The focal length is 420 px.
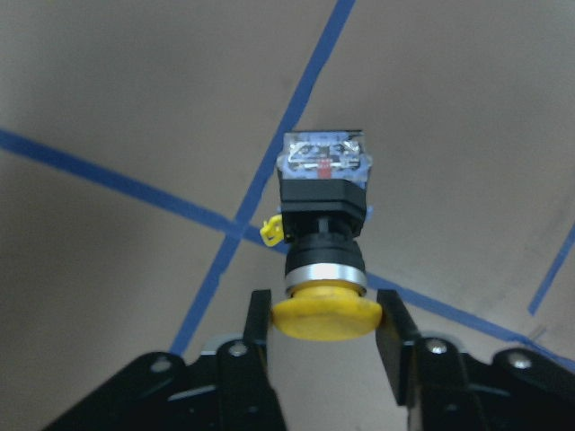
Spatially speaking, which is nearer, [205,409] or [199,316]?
[205,409]

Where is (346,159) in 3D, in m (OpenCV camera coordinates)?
(0.023, -0.023, 0.175)

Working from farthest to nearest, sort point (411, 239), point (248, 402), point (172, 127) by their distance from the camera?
point (411, 239) > point (172, 127) > point (248, 402)

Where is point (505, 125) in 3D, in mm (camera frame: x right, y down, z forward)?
(143, -60, 277)

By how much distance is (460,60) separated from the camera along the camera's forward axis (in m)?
0.253

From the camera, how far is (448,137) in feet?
0.877

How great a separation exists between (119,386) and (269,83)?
0.171 metres

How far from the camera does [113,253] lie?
0.231 metres

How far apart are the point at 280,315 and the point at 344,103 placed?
143 millimetres

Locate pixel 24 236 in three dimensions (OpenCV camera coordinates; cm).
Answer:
(-14.0, 1.1, 21.7)

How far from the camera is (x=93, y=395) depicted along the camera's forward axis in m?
0.095

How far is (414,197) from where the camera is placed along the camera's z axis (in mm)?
274

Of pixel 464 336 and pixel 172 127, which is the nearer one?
pixel 172 127

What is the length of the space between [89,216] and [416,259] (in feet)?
0.685

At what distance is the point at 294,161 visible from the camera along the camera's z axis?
175mm

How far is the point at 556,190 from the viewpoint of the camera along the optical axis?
0.307m

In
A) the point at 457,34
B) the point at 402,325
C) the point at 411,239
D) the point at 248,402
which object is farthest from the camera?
the point at 411,239

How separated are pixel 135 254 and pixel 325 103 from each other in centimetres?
13.7

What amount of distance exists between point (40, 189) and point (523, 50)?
294mm

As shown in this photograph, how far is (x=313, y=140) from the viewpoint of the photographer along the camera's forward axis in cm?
18.1

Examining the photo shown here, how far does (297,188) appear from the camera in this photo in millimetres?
167

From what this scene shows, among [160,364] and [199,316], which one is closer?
[160,364]

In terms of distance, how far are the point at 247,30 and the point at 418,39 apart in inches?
3.97
